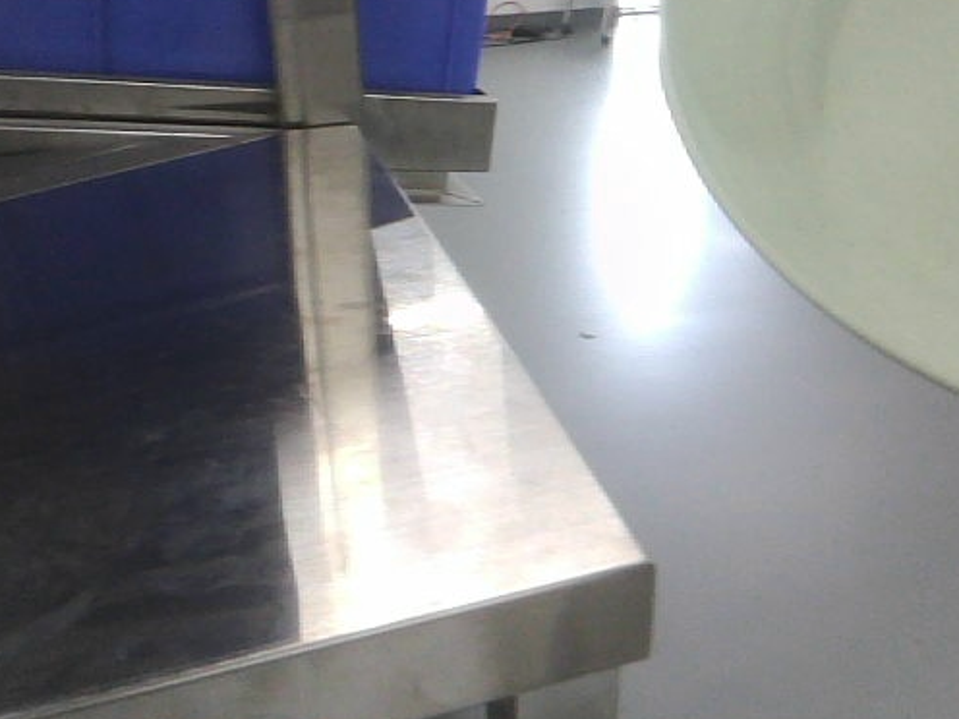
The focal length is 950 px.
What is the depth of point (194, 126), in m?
0.78
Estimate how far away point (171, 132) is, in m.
0.77
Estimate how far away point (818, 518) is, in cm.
150.6
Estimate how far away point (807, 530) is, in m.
1.47
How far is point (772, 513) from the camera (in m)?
1.52
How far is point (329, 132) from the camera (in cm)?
76.6
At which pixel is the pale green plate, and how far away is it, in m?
(872, 28), 0.241 m
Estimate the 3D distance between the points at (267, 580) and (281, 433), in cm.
8.3
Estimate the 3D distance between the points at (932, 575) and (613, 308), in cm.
100.7
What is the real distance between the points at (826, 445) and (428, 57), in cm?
114.9
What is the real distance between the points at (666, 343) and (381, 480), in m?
1.75
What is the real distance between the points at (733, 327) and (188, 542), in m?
1.86
